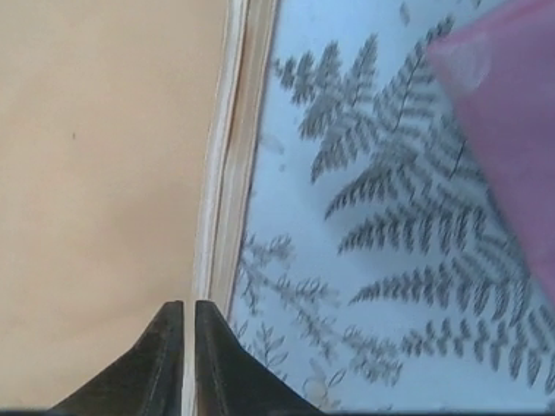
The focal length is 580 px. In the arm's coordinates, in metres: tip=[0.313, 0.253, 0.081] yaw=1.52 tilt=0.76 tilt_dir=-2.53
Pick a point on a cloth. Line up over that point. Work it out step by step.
Cloth: pixel (552, 84)
Spot straight below the gripper: (286, 248)
Error right in the picture ≈ 0.073 m
Error up in the picture ≈ 0.058 m
Picture right, in the arm's axes = (cos(yaw), sin(yaw)) = (cos(1.52), sin(1.52)) = (0.051, 0.999)
Picture up, in the arm's axes = (-sin(yaw), cos(yaw)) = (-0.999, 0.051)
Move = error right × picture right + error up × picture up = 0.073 × (0.051, 0.999) + 0.058 × (-0.999, 0.051) = (-0.054, 0.076) m
Goal = tip + move = (0.313, 0.253) + (-0.054, 0.076) = (0.259, 0.329) m
Length of the move = √((-0.054)² + 0.076²) = 0.093 m
Lined up before the move (within 0.02 m)? 0.093 ≥ 0.02, so no
